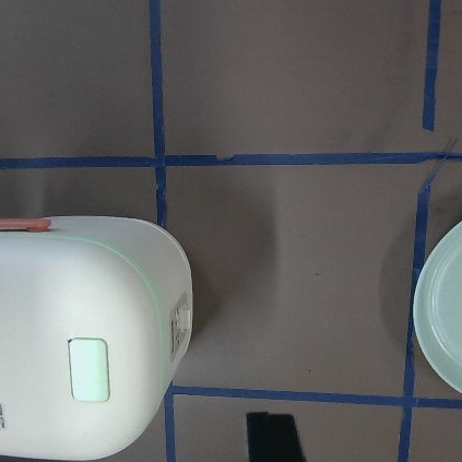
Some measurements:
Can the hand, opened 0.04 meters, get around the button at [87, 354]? Yes
